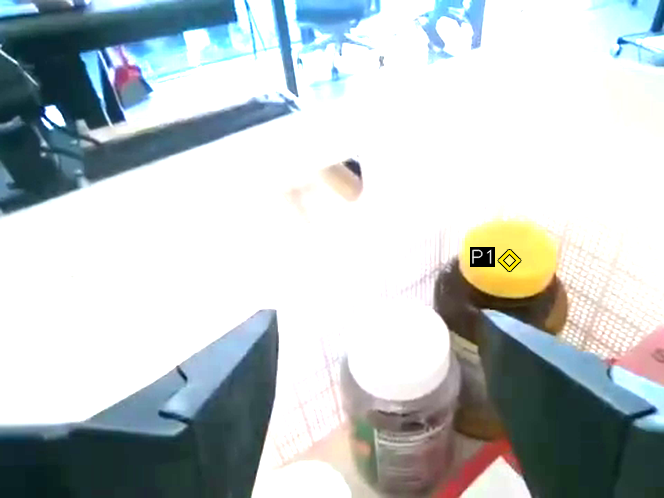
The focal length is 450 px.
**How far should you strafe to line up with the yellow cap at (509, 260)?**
Close to 73 mm right.

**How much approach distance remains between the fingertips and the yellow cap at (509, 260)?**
112 mm from the fingertips.

